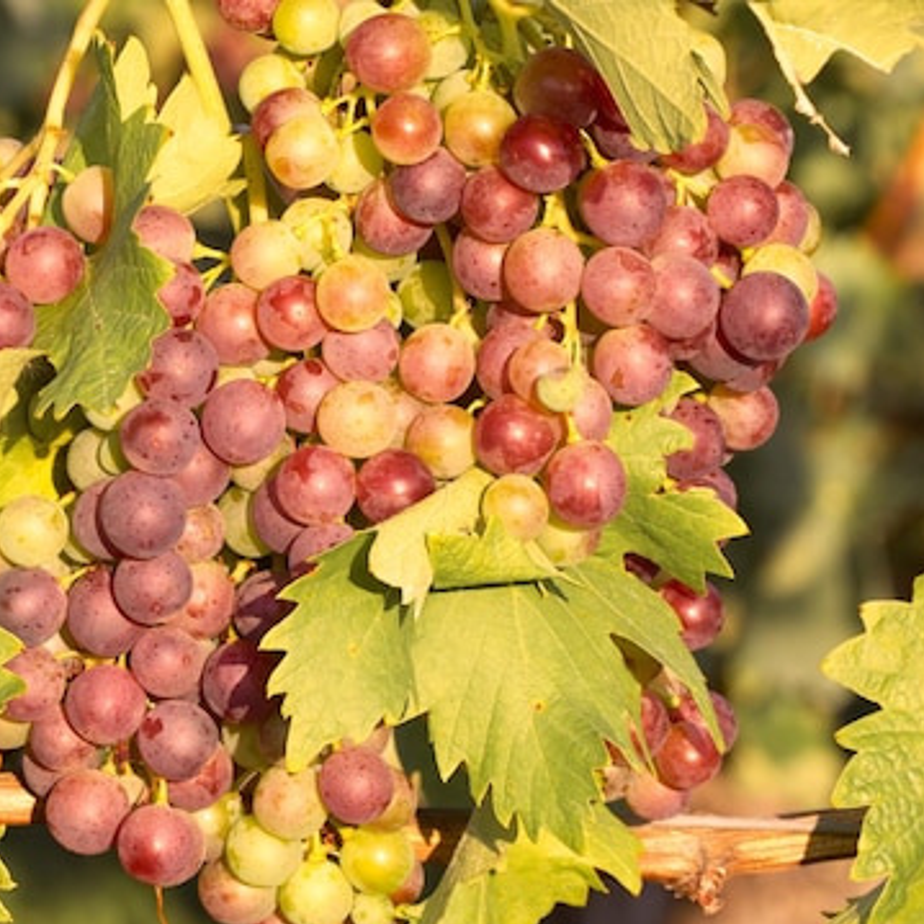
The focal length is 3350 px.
Give the depth of the purple-tinged grape at (x=624, y=202) relative to the camera.
Options: 618 mm | 970 mm
-> 618 mm
Report the depth value at the point at (x=446, y=490).
Options: 621 mm | 1253 mm
-> 621 mm
Range to the point at (x=214, y=462)?
Options: 400 mm | 628 mm
-> 628 mm
What's the range from the camera to the point at (x=812, y=32)?
Options: 439 mm | 691 mm | 1716 mm | 1089 mm
-> 691 mm
How far away does the point at (x=127, y=266) sit from the point where this was shot?
Options: 601 mm | 346 mm
-> 601 mm
